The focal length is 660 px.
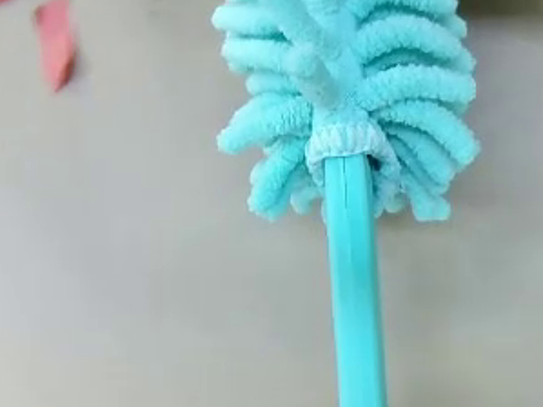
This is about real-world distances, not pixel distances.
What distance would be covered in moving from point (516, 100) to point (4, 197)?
23.8 cm

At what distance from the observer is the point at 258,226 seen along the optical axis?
0.266 m

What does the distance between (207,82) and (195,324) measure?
4.05 inches

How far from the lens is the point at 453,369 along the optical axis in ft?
0.771

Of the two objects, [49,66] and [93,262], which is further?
[49,66]

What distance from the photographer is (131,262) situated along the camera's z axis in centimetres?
28.2

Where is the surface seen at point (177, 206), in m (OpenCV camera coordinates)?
(-0.040, 0.001, 0.279)

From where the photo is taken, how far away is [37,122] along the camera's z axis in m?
0.309

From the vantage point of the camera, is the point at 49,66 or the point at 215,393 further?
the point at 49,66

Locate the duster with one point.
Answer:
(355, 39)

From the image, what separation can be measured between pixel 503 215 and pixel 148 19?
0.180 metres

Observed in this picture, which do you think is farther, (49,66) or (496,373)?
(49,66)

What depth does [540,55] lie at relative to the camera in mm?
241

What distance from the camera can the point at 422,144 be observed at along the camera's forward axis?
145 mm

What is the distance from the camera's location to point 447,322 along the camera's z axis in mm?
238

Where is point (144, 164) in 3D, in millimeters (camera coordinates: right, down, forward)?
(-56, -18, 287)

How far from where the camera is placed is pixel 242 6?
15.1 cm

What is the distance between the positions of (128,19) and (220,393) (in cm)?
17.6
